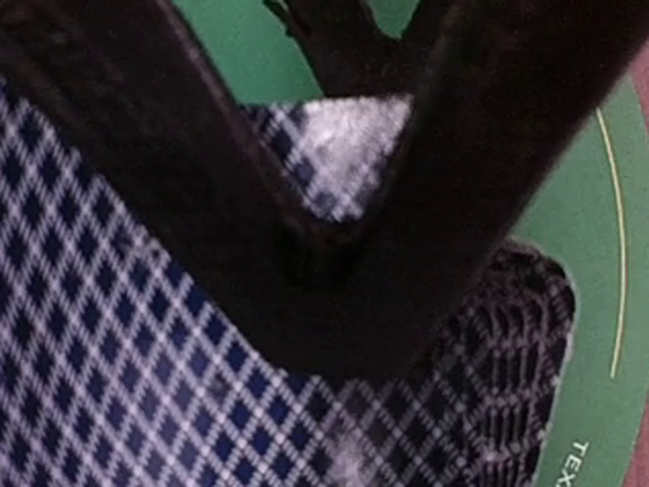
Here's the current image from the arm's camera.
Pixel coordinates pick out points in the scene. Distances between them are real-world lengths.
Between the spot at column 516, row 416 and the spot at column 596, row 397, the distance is 11.5 inches.
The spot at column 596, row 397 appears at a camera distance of 13.1 inches.
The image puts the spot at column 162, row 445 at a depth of 2.3 inches.
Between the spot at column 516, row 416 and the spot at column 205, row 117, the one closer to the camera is the spot at column 205, row 117.
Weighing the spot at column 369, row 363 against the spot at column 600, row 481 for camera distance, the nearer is the spot at column 369, row 363.
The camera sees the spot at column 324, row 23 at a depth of 3.8 inches.
